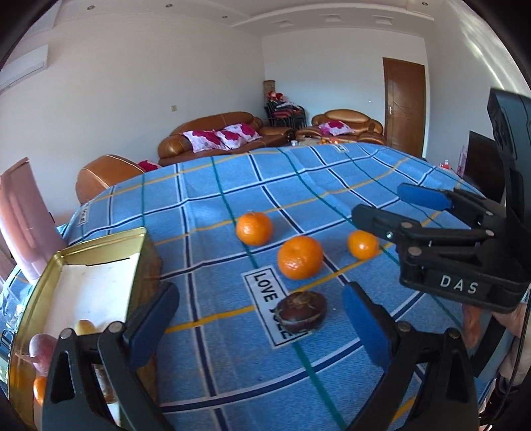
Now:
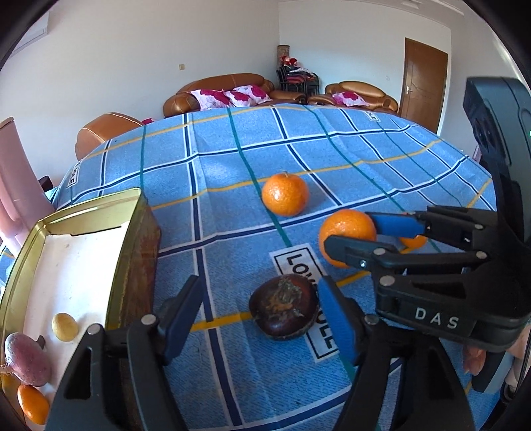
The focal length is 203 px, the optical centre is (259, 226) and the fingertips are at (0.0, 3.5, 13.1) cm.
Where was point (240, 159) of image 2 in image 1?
[222, 202]
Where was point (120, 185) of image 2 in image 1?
[125, 225]
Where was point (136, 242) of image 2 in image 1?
[144, 270]
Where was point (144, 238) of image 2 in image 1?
[150, 266]
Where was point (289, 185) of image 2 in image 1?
[254, 221]
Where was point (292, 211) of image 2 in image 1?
[259, 241]
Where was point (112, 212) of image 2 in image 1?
[121, 246]
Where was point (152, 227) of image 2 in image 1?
[155, 258]
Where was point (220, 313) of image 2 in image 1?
[203, 315]
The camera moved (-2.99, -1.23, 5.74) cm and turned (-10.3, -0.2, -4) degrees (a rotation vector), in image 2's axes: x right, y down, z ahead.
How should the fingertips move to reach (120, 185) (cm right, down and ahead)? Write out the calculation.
Same point in image 1: (125, 225)
Lens distortion: too large to triangulate
Depth by eye: about 25.0 cm
Right of the camera: about -21.0 cm
Down from the camera: about -6.3 cm
From the fingertips = (right, down, depth) - fingertips = (-21.0, -6.3, 25.0) - (0.0, 3.5, 13.1) = (-21.0, -9.8, 11.9) cm
Is that point where the fingertips would close? no
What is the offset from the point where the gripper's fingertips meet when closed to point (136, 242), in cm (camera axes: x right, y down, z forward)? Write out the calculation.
Same point in image 1: (144, 270)
Lens distortion: too large to triangulate
Depth by eye: about 13.1 cm
Right of the camera: about -9.2 cm
Down from the camera: about 1.2 cm
From the fingertips = (right, down, depth) - fingertips = (-9.2, 1.2, 13.1) - (0.0, 3.5, 13.1) = (-9.2, -2.3, 0.0) cm
Is that point where the fingertips would close? no
